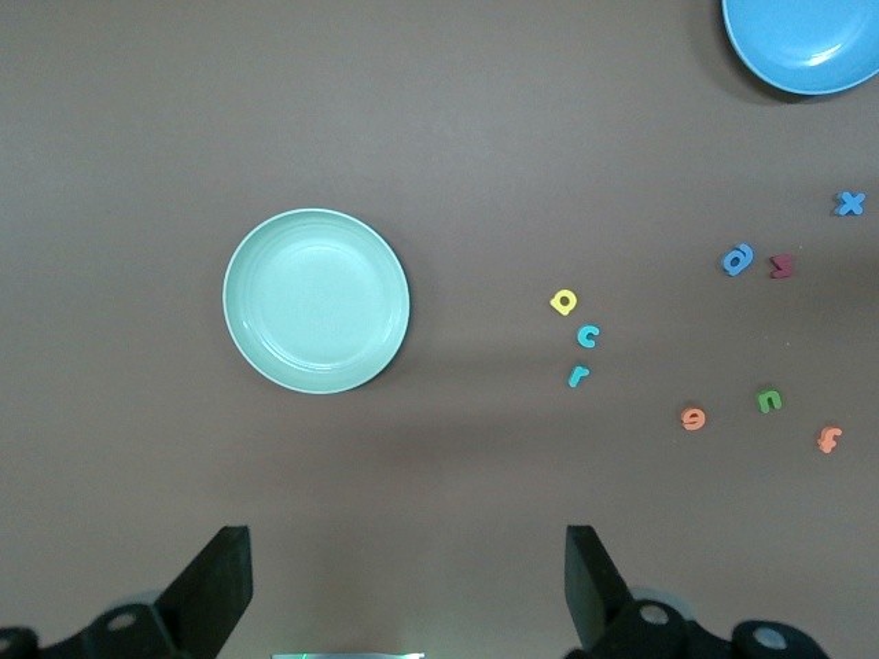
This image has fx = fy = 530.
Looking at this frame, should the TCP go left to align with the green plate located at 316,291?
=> yes
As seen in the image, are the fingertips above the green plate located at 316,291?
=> no
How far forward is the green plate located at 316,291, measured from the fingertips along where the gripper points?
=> 16.7 inches
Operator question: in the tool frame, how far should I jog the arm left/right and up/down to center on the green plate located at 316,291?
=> left by 5.1 inches and up by 2.9 inches
